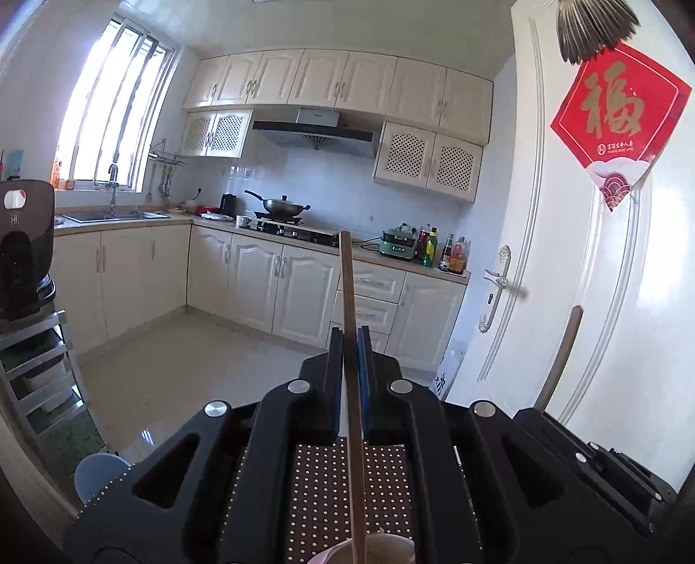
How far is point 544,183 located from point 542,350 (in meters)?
0.39

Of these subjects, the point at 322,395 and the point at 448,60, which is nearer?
the point at 322,395

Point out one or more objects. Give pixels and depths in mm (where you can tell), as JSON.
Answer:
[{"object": "dark appliance", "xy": [22, 256]}, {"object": "wok", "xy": [278, 206], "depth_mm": 1862}, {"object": "red paper decoration", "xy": [617, 117]}, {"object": "pink cup", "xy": [387, 551]}, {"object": "wooden chopstick", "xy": [350, 321], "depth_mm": 120}, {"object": "white door", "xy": [608, 278]}]

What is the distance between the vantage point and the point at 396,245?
1.73 meters

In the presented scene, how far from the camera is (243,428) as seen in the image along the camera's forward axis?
0.06 m

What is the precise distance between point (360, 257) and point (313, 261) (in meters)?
0.29

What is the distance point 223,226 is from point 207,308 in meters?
0.65

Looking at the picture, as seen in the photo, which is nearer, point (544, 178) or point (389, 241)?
point (544, 178)

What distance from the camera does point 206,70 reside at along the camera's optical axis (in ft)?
5.44

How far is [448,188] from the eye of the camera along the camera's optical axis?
173.2 cm

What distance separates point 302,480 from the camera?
24.3 cm

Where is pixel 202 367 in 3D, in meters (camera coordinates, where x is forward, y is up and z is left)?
(1.305, -0.579, 0.854)

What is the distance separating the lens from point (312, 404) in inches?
2.85

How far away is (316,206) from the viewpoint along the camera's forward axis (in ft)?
6.95

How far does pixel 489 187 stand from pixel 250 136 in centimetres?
183.0

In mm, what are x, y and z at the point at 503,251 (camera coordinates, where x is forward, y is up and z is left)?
(636, 44, -410)

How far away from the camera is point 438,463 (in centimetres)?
4.6
